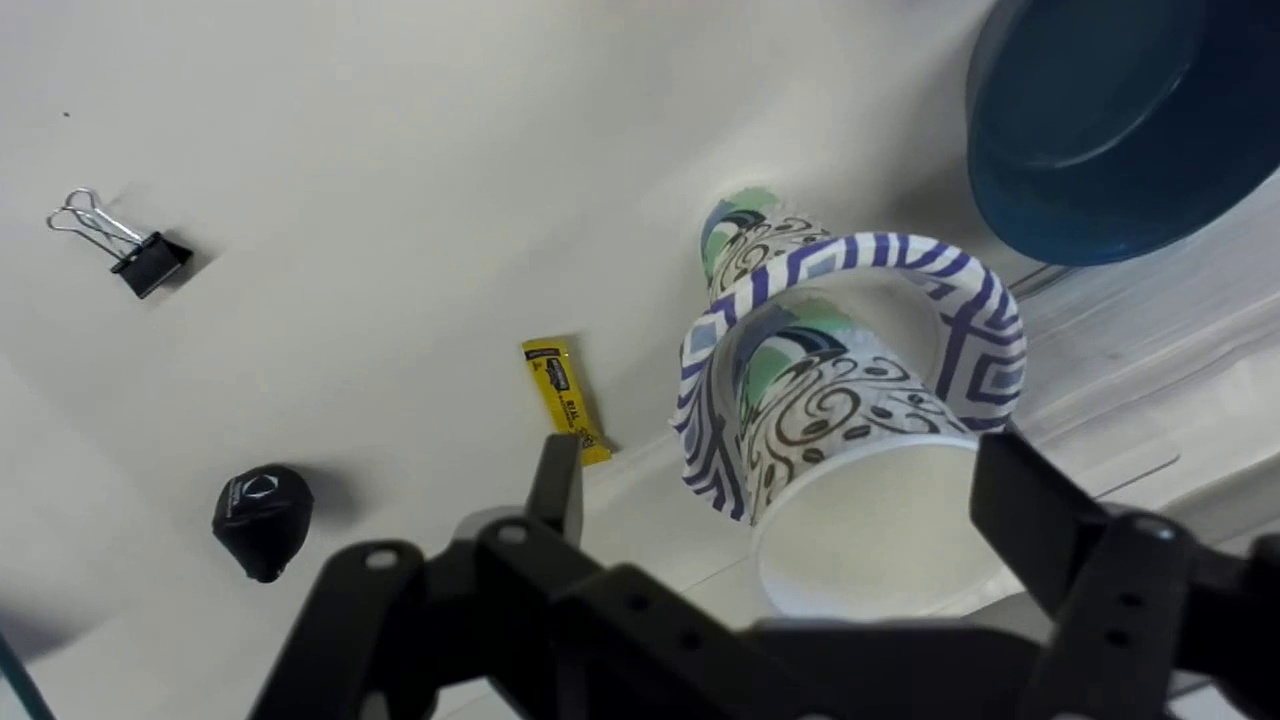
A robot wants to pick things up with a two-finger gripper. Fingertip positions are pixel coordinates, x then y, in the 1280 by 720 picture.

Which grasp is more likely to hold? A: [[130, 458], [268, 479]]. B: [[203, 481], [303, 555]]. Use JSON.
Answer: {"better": "B", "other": "finger_hits_object"}

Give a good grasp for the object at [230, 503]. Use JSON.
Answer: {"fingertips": [[200, 498], [327, 525]]}

